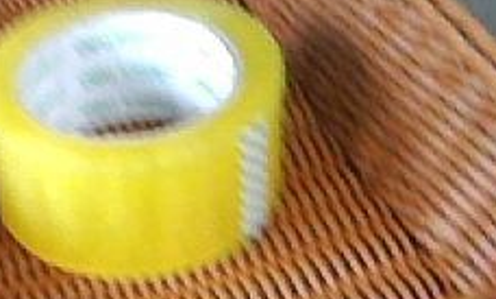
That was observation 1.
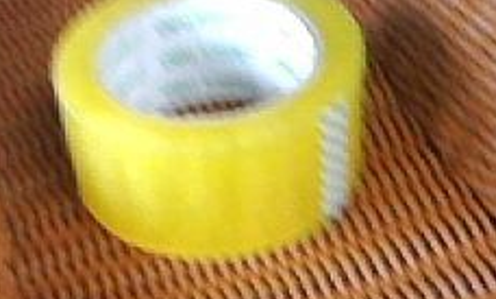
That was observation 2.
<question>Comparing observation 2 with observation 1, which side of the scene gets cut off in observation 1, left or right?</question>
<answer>left</answer>
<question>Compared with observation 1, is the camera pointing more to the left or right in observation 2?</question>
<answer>left</answer>
